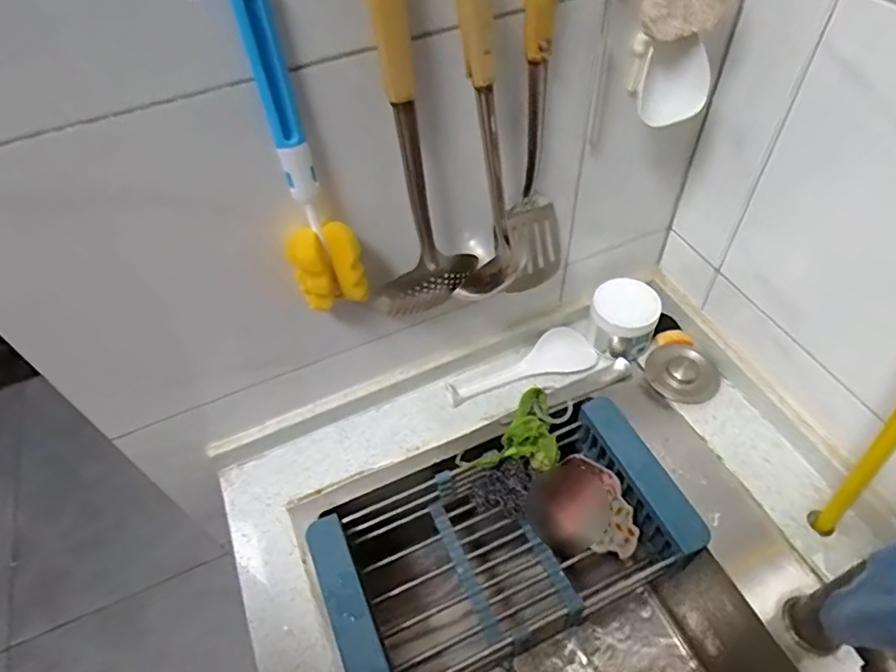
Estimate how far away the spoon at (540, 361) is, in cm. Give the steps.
Edges: (446, 390), (596, 350)
True size parallel to the image plane ≈ 19.3 cm
Apparent size = sqrt((596 - 446)^2 + (390 - 350)^2) = 155 px
Focal length ≈ 570 px
Depth = focal length * true size / apparent size = 570 * 19.3 / 155 = 71.0 cm
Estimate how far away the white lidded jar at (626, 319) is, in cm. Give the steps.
Edges: (627, 277), (627, 359)
True size parallel to the image plane ≈ 10.2 cm
Apparent size = 359 - 277 = 82 px
Depth = focal length * true size / apparent size = 570 * 10.2 / 82 = 70.9 cm
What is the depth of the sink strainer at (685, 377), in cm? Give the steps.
Edges: (643, 373), (719, 373)
True size parallel to the image plane ≈ 9.2 cm
Apparent size = 719 - 643 = 76 px
Depth = focal length * true size / apparent size = 570 * 9.2 / 76 = 69.0 cm
